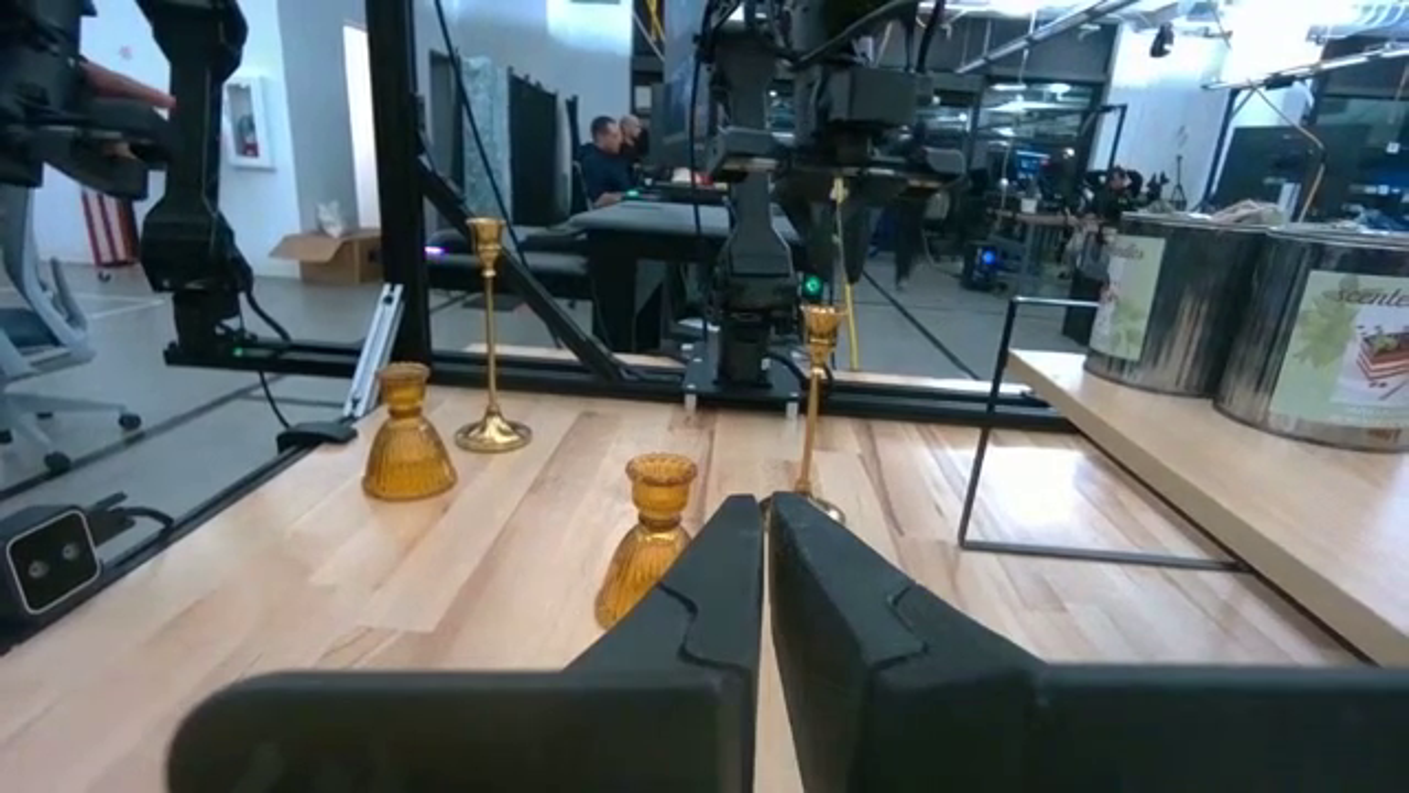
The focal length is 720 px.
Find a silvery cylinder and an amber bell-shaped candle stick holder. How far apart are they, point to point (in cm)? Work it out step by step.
Silvery cylinder: at (1313, 386), depth ≈ 31.6 cm
Amber bell-shaped candle stick holder: at (408, 474), depth ≈ 53.0 cm
Difference in the image plane ≈ 49.5 cm
Depth difference = 53.0 − 31.6 = 21.4 cm
Distance = √(difference in the image plane² + depth difference²) = √(49.5² + 21.4²) = 53.9 cm
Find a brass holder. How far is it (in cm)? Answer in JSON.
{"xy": [492, 437], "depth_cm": 63.1}
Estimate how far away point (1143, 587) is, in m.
0.47
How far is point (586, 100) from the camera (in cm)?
545.7
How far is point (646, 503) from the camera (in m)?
0.38
